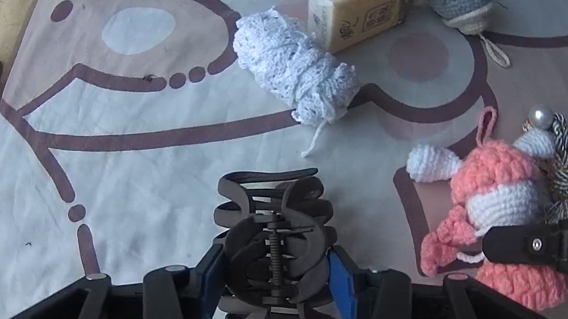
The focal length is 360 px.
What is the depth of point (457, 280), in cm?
9.2
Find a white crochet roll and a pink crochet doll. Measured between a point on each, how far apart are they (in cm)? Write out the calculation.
White crochet roll: pixel (271, 46), depth ≈ 19.7 cm
Pink crochet doll: pixel (492, 186), depth ≈ 17.5 cm
Offset across the image ≈ 14.5 cm
Depth offset = 19.7 − 17.5 = 2.2 cm
Straight-line distance = √(offset across the image² + depth offset²) = √(14.5² + 2.2²) = 14.7 cm
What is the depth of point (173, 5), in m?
0.257
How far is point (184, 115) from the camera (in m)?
0.233
